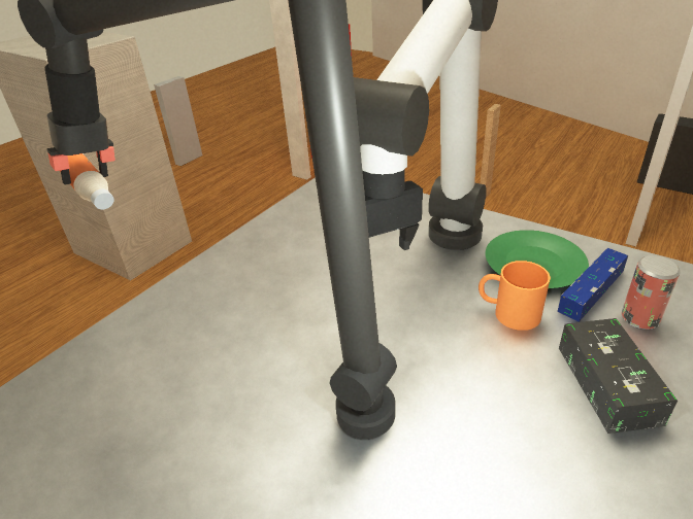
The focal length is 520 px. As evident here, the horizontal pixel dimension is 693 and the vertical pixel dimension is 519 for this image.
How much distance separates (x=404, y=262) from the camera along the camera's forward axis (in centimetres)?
112.5

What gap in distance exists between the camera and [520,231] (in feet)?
3.818

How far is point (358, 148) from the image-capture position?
1.803 ft

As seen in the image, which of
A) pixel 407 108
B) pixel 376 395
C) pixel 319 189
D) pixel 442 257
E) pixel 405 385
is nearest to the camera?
pixel 319 189

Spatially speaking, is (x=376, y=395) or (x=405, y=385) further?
(x=405, y=385)

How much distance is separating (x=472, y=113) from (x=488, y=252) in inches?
11.85

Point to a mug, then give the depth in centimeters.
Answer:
(516, 300), 90.1 centimeters

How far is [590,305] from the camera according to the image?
955mm

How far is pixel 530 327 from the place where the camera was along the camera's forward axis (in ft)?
3.061

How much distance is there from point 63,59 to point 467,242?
803 millimetres

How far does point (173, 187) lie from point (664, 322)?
2388 mm

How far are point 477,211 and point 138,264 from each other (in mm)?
2078

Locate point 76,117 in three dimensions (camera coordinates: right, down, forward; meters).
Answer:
(-0.395, -0.208, 0.784)

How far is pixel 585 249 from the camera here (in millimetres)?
1122

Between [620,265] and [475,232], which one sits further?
[475,232]

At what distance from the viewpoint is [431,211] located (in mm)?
1139

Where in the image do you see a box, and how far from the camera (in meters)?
(616, 376), 0.761 meters

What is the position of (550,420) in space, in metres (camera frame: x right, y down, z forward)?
(0.308, 0.244, 0.776)

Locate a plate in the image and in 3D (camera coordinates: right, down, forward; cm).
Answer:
(539,251), at (42.1, -1.7, 111.9)

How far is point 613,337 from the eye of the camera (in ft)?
2.707
